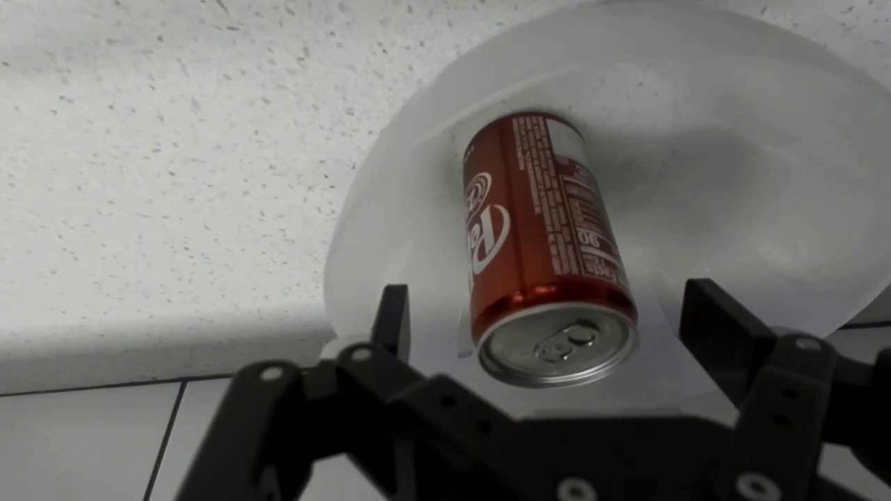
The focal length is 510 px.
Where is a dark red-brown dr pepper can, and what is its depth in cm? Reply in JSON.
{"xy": [536, 208], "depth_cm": 17.9}
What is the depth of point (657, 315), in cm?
27.3
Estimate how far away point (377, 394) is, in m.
0.097
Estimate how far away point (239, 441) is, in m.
0.087
